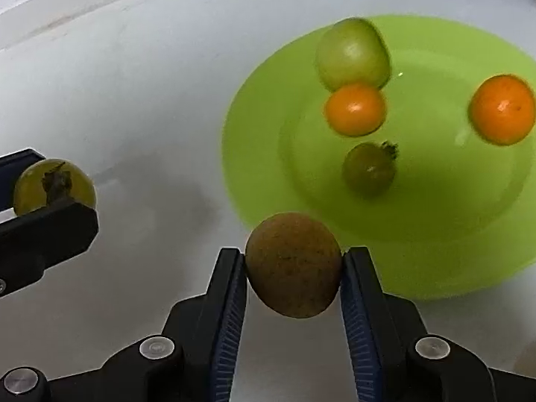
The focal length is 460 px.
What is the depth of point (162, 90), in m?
0.345
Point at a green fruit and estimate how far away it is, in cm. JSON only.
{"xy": [350, 53], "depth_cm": 27.6}
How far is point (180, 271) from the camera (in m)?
0.238
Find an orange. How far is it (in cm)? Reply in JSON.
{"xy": [503, 110], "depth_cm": 24.2}
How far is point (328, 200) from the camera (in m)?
0.251
